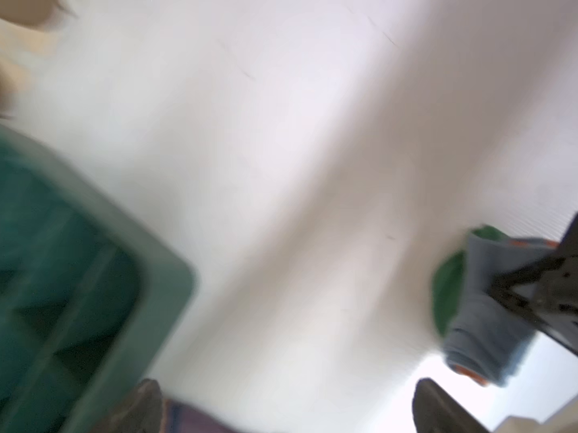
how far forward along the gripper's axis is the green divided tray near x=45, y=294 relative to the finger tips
Approximately 15.0 cm.

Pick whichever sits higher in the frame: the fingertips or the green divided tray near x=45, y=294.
The green divided tray near x=45, y=294 is higher in the frame.

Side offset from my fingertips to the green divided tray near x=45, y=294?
Just about 22.9 cm to the left.

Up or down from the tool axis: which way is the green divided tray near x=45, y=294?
Shift down.

